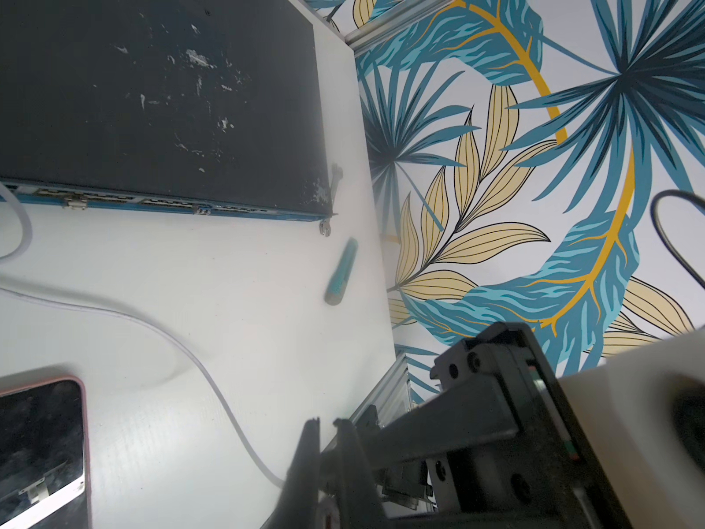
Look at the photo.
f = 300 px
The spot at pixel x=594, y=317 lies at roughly 59.9 centimeters from the camera.
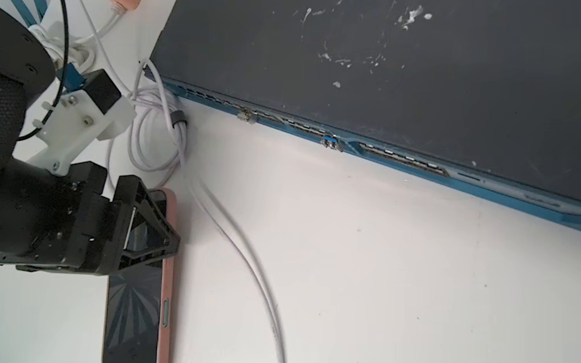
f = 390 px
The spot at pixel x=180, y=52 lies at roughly 35.8 centimeters from the camera.
